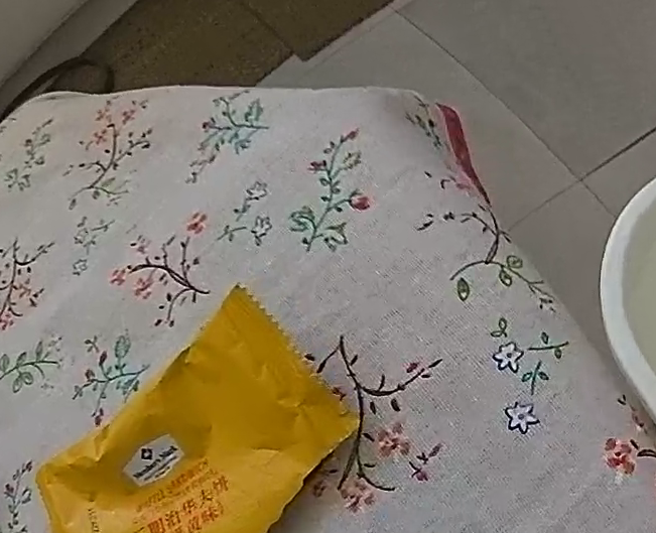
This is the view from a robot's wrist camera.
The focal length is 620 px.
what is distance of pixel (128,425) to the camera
206 millimeters

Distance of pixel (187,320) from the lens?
244 millimeters

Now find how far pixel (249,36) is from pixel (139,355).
596 millimeters

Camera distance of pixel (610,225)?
460 millimeters

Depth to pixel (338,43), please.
670 millimeters

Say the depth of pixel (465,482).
170 millimeters

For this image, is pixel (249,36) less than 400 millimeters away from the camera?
no

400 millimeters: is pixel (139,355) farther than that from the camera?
no

